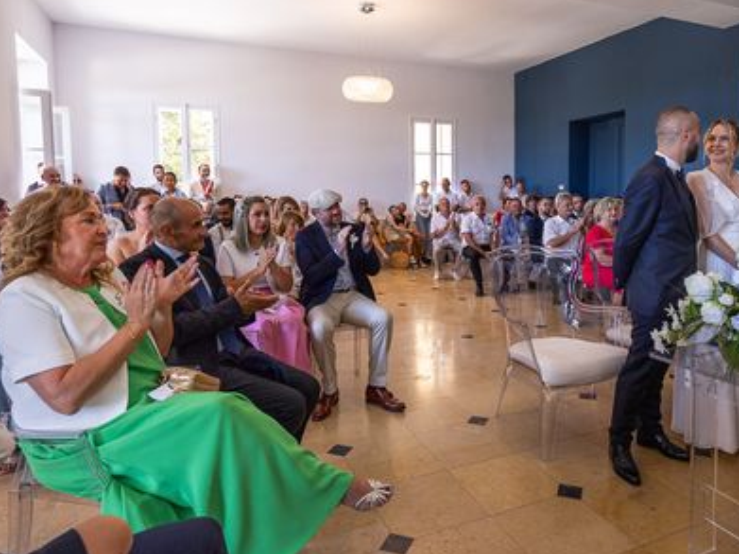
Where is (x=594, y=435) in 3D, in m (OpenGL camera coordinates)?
(1.19, -0.83, -2.80)

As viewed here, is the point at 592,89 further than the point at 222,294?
Yes

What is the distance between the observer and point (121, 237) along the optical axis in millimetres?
3588

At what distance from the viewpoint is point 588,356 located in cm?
252

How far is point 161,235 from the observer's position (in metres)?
2.29

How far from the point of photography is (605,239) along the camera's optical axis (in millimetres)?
4389

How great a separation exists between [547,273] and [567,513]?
2122 millimetres

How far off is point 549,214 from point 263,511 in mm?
6928

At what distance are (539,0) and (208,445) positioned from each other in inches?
249

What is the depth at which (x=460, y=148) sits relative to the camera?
10.1 metres

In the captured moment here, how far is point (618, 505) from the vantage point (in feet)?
7.12

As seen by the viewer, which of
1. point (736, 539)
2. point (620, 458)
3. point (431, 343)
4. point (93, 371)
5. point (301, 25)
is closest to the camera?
point (93, 371)

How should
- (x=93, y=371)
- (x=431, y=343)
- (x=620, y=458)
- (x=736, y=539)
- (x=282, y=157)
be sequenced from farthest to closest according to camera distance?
(x=282, y=157) > (x=431, y=343) > (x=620, y=458) > (x=736, y=539) > (x=93, y=371)

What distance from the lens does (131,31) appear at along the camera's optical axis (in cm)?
823

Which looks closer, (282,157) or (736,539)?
(736,539)

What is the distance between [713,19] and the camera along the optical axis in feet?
16.7

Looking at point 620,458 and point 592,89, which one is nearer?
point 620,458

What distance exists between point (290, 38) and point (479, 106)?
12.5ft

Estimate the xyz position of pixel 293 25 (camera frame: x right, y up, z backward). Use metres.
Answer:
(-1.01, 3.49, -7.46)

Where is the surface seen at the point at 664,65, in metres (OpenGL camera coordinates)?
(3.83, 2.75, -6.39)

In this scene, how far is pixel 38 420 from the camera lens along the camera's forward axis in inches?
63.7

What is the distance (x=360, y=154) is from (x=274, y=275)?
22.3 ft

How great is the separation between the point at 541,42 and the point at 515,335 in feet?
19.1
